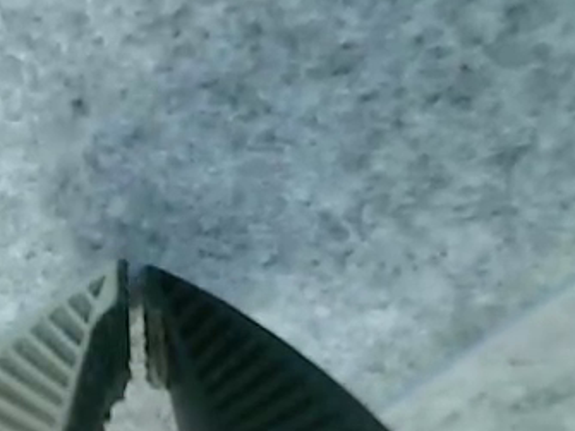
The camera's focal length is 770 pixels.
**Question:** Judge whether the spot at pixel (x=441, y=117) lies more than 0.05 metres away from the camera. Format: JSON
**Answer:** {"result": true}

**Question:** What distance separates the spot at pixel (x=345, y=320) from the camera, in m? Format: JSON
**Answer:** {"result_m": 0.130}

**Question:** What depth does the camera see the spot at pixel (x=78, y=182) at, in m? Format: JSON
**Answer:** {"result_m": 0.104}

